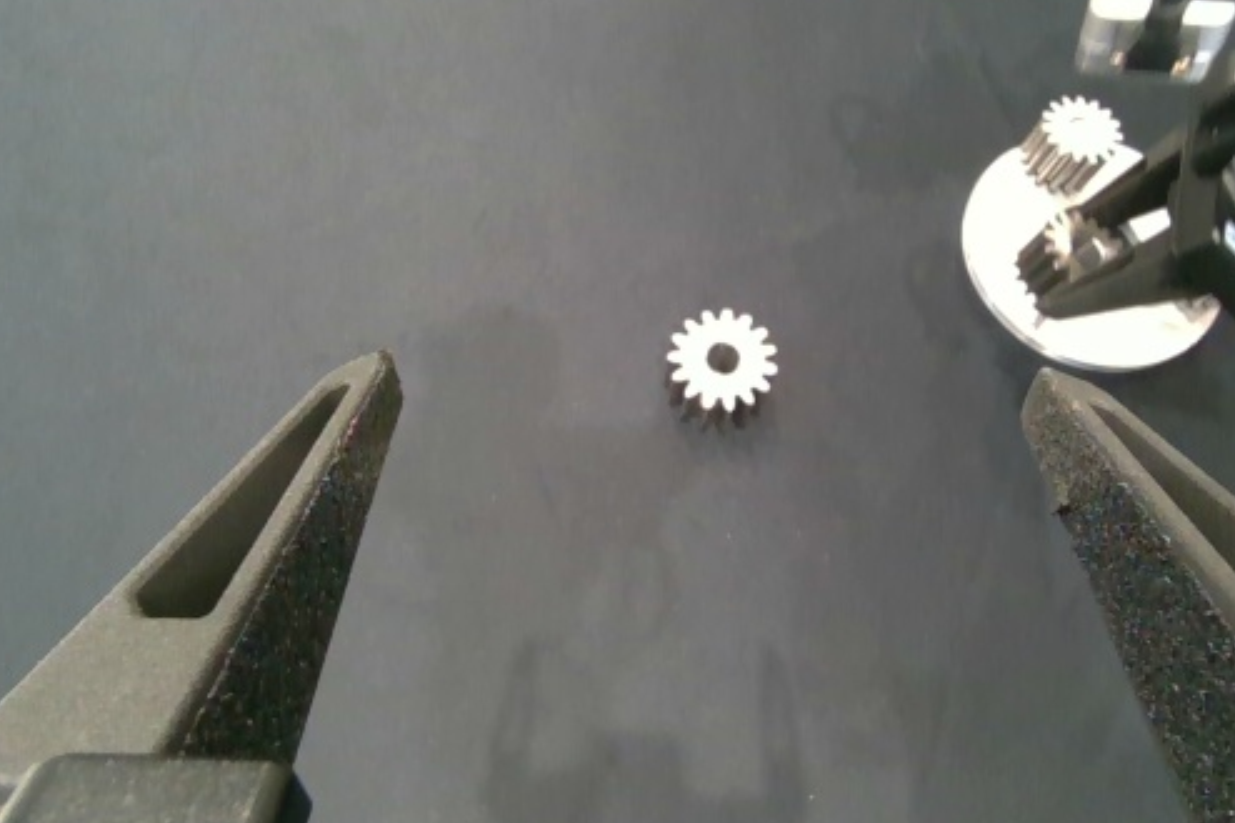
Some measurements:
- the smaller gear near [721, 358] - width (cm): 4.7
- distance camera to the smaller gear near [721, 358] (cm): 38.7
